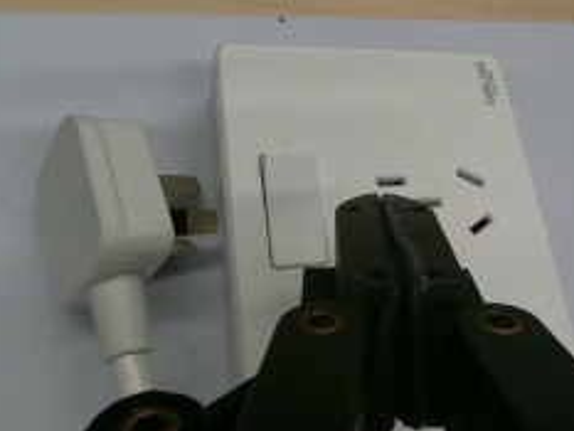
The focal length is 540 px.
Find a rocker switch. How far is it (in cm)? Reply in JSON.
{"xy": [294, 208], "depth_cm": 13.1}
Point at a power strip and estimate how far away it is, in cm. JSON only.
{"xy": [378, 114], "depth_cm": 14.7}
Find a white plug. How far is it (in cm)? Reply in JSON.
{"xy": [102, 205], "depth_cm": 10.7}
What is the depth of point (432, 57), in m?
0.159
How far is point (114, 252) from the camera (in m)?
0.109
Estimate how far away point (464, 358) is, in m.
0.072
